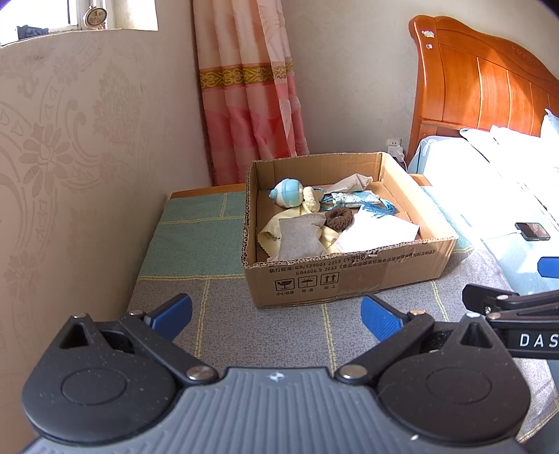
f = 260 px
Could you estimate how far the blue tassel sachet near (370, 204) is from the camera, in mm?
380 mm from the camera.
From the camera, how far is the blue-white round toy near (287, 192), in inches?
Roughly 15.4 in from the viewpoint.
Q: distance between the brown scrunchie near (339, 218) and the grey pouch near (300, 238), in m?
0.068 m or so.
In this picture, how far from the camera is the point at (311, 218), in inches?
About 13.9 in.
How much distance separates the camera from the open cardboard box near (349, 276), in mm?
It's roughly 273 mm from the lens.
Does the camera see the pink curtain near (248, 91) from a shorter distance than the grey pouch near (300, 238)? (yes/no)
No
